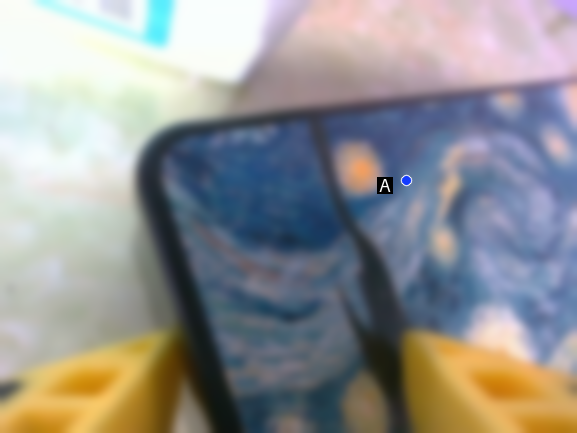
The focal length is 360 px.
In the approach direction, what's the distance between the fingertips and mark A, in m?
roughly 0.047 metres
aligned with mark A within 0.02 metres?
no
